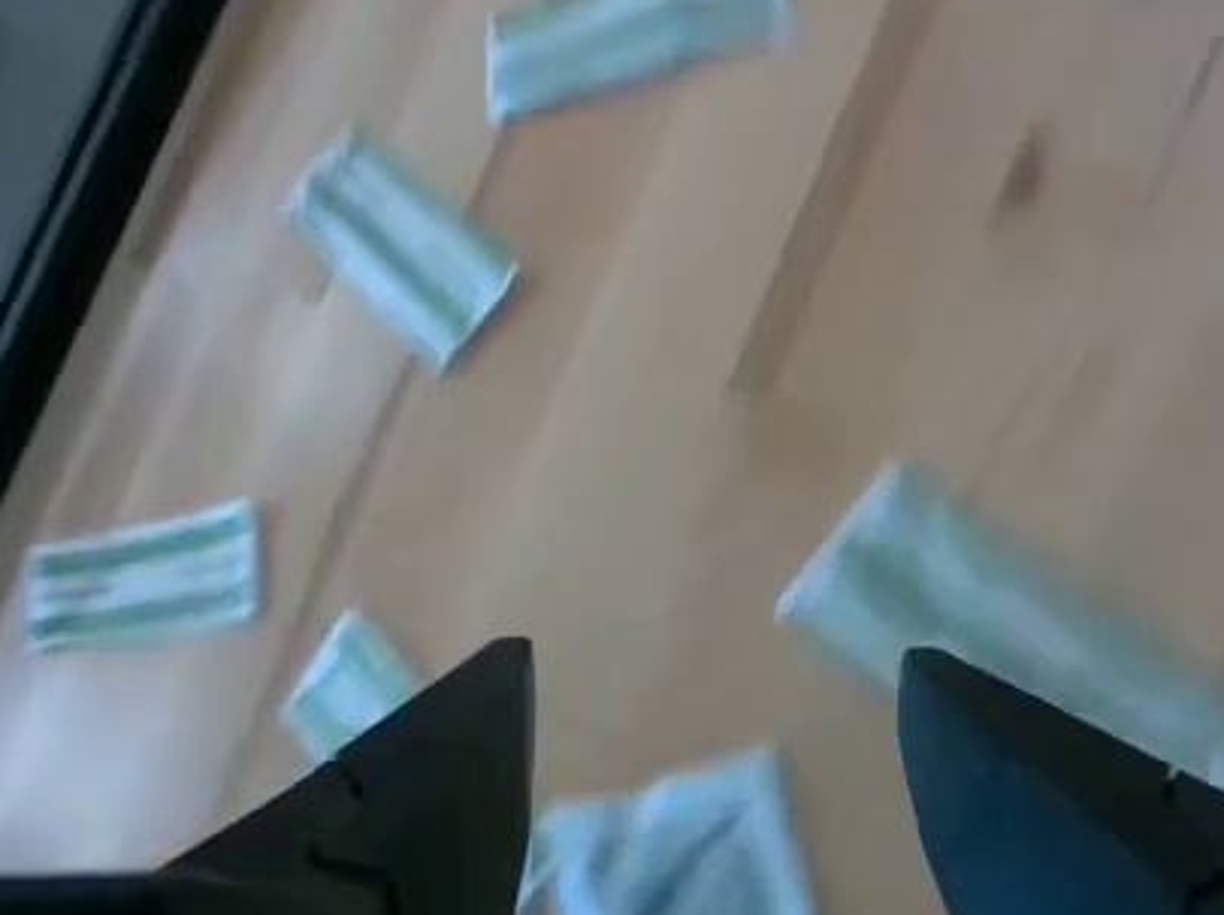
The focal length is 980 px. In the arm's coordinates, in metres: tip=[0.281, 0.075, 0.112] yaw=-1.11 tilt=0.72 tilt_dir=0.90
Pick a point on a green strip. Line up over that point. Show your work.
Green strip: at (965, 617)
Where the gripper would land: (866, 742)
Offset right in the image ≈ 0.022 m
Offset up in the image ≈ 0.025 m
Image right, in the arm's axes = (cos(yaw), sin(yaw)) = (cos(-1.11), sin(-1.11)) = (0.445, -0.896)
Image up, in the arm's axes = (-sin(yaw), cos(yaw)) = (0.896, 0.445)
Move = offset right · image right + offset up · image up = 0.022 · (0.445, -0.896) + 0.025 · (0.896, 0.445) = (0.032, -0.009) m
Goal = tip + move = (0.281, 0.075) + (0.032, -0.009) = (0.313, 0.066) m
Length of the move = √(0.032² + (-0.009)²) = 0.033 m
Lined up to begin with (within 0.02 m)? 0.033 ≥ 0.02, so no
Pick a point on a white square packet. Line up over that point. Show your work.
White square packet: at (690, 907)
Where the gripper would land: (866, 742)
Offset right in the image ≈ -0.040 m
Offset up in the image ≈ -0.035 m
Image right, in the arm's axes = (cos(yaw), sin(yaw)) = (cos(-1.11), sin(-1.11)) = (0.445, -0.896)
Image up, in the arm's axes = (-sin(yaw), cos(yaw)) = (0.896, 0.445)
Move = offset right · image right + offset up · image up = -0.040 · (0.445, -0.896) + (-0.035) · (0.896, 0.445) = (-0.049, 0.020) m
Goal = tip + move = (0.281, 0.075) + (-0.049, 0.020) = (0.232, 0.095) m
Length of the move = √((-0.049)² + 0.020²) = 0.053 m
Lined up to begin with (within 0.02 m)? 0.053 ≥ 0.02, so no
